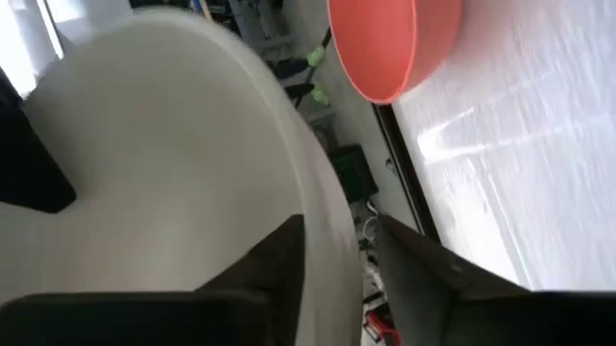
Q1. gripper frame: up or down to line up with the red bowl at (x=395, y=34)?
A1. Up

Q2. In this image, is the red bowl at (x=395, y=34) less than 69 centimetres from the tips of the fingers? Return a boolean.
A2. True

